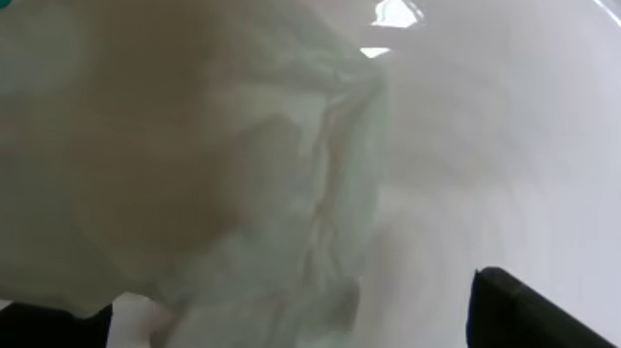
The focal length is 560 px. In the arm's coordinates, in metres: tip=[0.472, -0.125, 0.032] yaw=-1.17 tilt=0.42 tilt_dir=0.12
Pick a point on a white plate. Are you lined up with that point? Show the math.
White plate: pixel (599, 168)
Going straight down, the gripper lands at: (275, 252)
Gap right in the picture ~ 0.075 m
Gap up in the picture ~ 0.016 m
Picture right, in the arm's axes = (cos(yaw), sin(yaw)) = (cos(-1.17), sin(-1.17)) = (0.390, -0.921)
Picture up, in the arm's axes = (-sin(yaw), cos(yaw)) = (0.921, 0.390)
Move = gap right * picture right + gap up * picture up = 0.075 * (0.390, -0.921) + 0.016 * (0.921, 0.390) = (0.044, -0.063) m
Goal = tip + move = (0.472, -0.125) + (0.044, -0.063) = (0.516, -0.188) m
Distance to move = sqrt(0.044**2 + (-0.063)**2) = 0.077 m
Lined up (within 0.02 m)? 0.077 >= 0.02, so no
